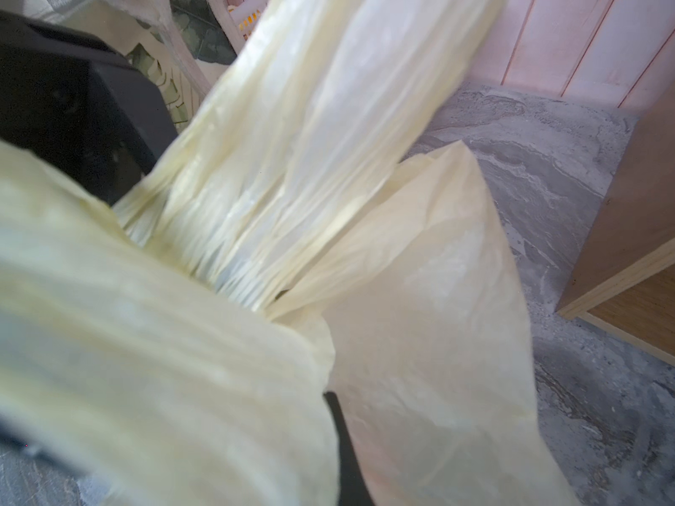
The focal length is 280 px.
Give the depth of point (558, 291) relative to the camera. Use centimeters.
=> Roughly 28.1 cm from the viewpoint.
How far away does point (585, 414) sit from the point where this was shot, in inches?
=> Its depth is about 9.3 in.
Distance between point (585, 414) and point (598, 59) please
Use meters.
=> Around 0.395 m, point to point.
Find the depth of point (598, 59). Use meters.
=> Roughly 0.377 m.
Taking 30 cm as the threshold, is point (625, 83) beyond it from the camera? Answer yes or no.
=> Yes
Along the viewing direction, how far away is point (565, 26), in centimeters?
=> It's roughly 36.9 cm from the lens.
